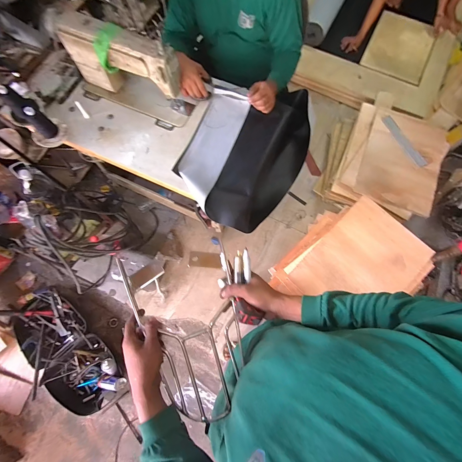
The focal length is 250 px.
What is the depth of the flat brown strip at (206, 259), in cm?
58.1
